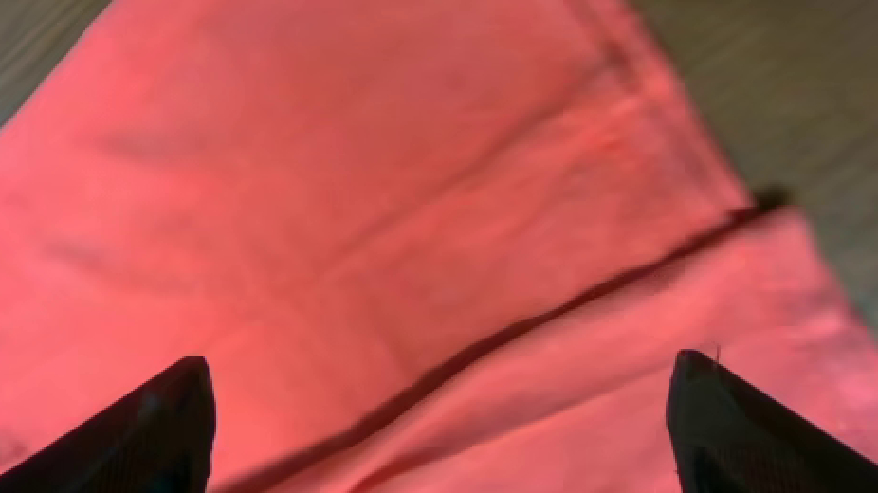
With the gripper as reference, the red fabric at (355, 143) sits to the left.
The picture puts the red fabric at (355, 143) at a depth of 23.8 centimeters.
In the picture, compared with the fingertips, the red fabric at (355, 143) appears higher.
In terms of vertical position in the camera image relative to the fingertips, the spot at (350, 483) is further down.
